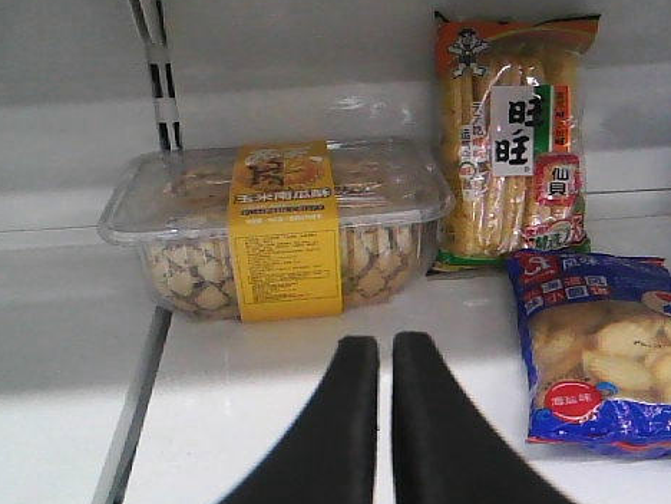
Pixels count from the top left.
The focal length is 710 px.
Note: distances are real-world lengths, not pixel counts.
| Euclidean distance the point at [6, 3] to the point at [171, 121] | 0.146 m |
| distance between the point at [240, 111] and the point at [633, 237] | 0.357 m |
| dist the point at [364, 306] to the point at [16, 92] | 0.328 m |
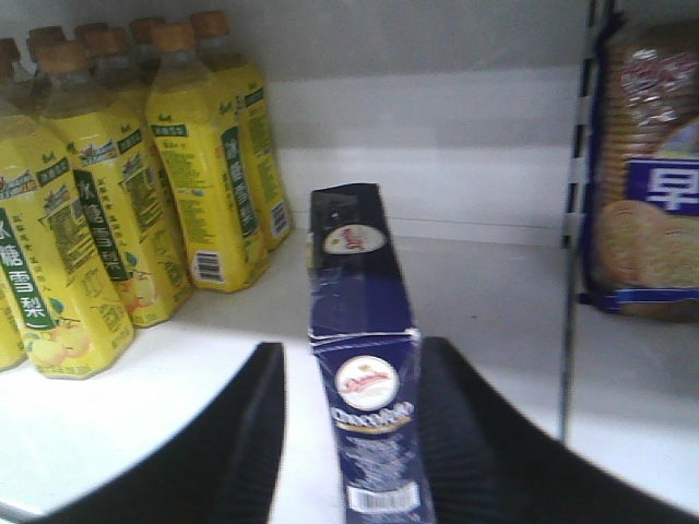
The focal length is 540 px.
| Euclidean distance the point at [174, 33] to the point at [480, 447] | 0.399 m |
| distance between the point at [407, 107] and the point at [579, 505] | 0.431 m |
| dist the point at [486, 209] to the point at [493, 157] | 0.050 m |
